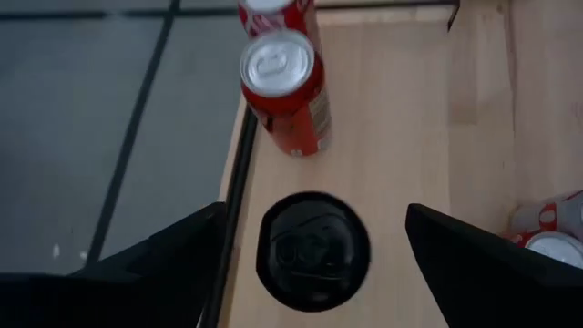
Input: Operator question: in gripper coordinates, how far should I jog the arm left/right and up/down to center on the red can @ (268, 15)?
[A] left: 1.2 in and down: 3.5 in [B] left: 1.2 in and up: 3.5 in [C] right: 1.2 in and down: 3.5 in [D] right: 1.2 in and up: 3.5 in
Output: B
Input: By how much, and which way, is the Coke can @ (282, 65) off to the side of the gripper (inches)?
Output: left: 0.7 in
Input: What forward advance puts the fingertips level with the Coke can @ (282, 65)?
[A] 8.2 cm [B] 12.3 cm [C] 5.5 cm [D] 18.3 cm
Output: B
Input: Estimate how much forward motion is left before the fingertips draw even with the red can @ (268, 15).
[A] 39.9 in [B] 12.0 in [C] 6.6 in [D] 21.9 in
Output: C
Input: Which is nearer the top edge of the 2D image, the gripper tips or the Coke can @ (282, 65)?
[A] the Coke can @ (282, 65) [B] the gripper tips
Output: A
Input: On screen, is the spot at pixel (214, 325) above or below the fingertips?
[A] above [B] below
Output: B
